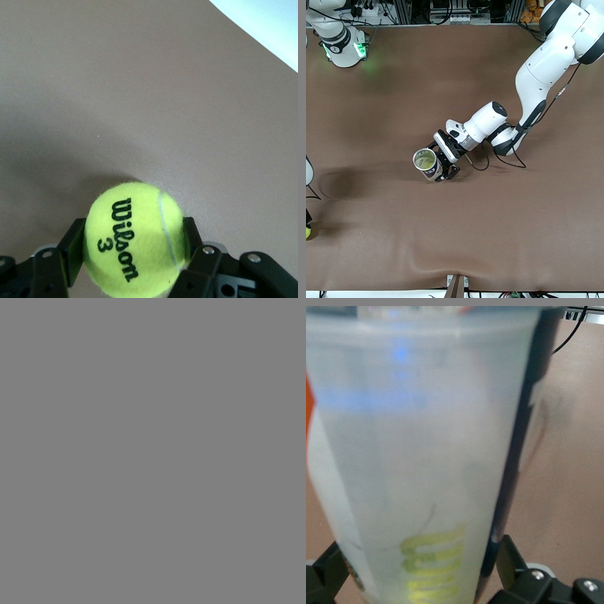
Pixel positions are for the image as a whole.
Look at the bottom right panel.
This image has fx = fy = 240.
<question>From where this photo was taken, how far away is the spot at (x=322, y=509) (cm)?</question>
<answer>24.5</answer>
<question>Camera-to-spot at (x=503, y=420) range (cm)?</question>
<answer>9.3</answer>
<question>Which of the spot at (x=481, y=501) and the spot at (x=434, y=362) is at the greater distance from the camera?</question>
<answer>spot at (x=481, y=501)</answer>
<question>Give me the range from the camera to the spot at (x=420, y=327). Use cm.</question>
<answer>5.7</answer>
